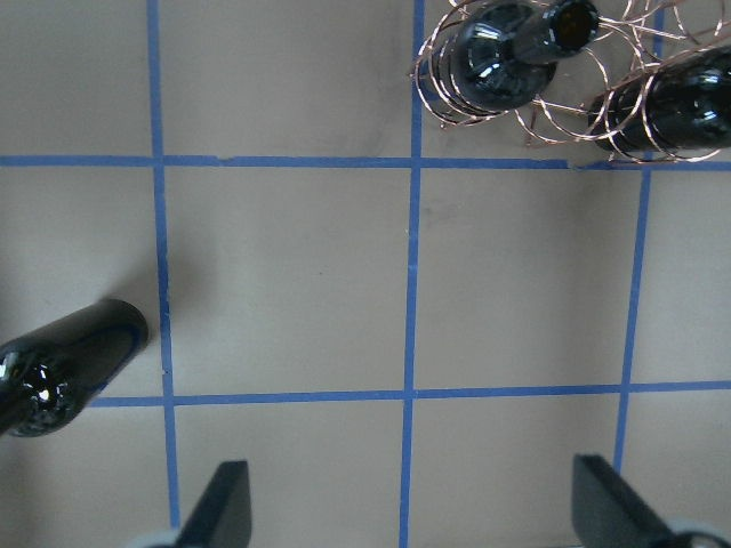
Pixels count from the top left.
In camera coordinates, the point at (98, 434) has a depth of 21.1 inches.
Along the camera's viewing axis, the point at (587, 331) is 22.0 inches out.
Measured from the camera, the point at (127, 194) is 19.6 inches away.
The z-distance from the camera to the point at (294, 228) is 20.3 inches.
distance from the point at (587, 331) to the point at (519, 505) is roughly 8.2 inches
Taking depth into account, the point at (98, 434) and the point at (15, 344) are 7.9 inches apart.
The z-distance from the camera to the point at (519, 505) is 23.1 inches.
